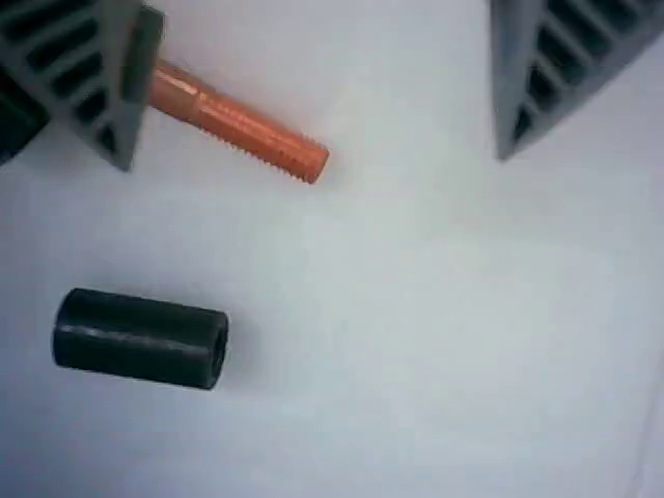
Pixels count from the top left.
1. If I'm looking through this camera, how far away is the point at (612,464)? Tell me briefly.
About 0.193 m.
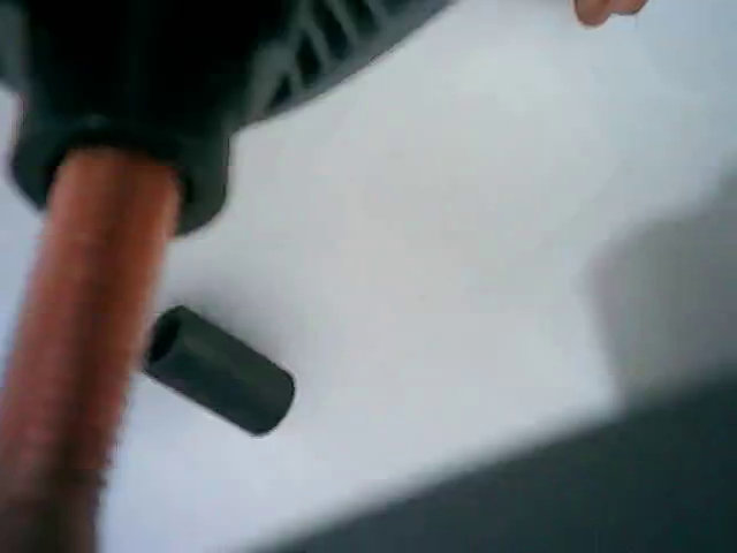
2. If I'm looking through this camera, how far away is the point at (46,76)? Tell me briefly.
About 0.055 m.
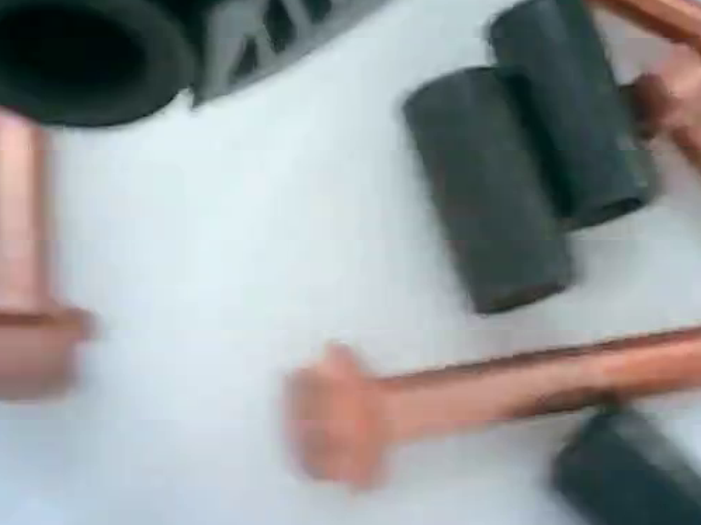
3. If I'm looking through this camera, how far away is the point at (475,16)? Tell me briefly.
About 0.205 m.
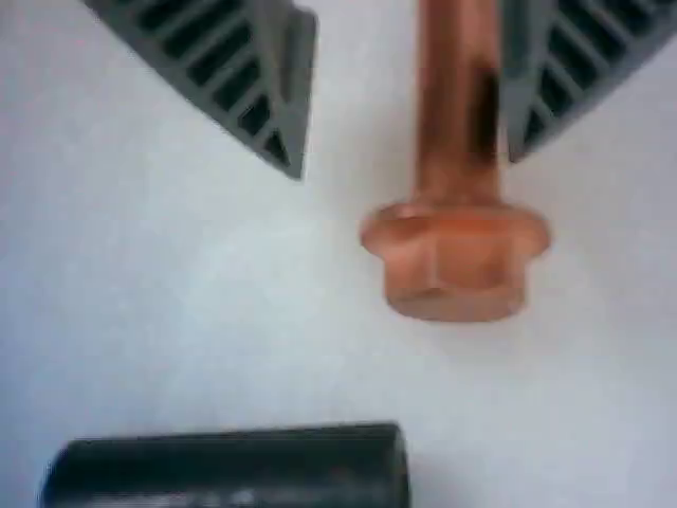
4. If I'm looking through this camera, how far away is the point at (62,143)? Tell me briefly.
About 0.141 m.
